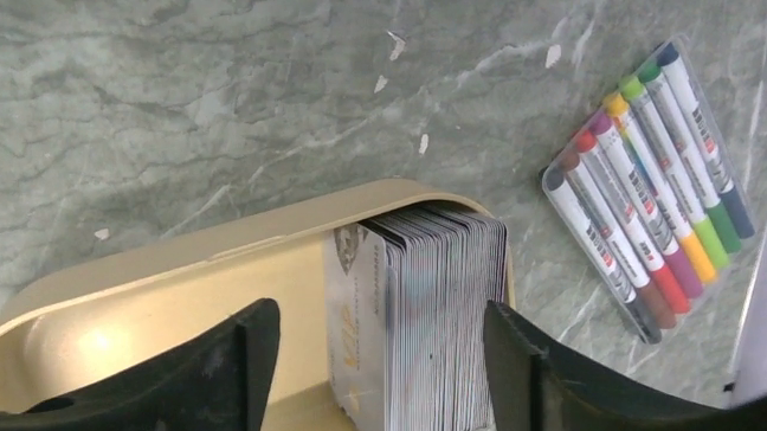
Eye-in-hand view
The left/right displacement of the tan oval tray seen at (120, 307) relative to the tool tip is 4in left.
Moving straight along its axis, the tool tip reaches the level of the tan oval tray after 1in.
